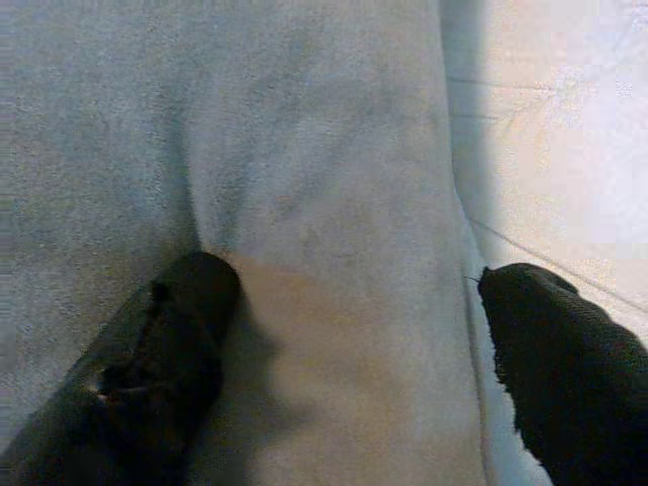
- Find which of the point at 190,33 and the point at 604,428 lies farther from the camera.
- the point at 190,33
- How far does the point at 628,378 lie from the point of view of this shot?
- 60 mm
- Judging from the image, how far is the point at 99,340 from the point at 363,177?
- 64 mm
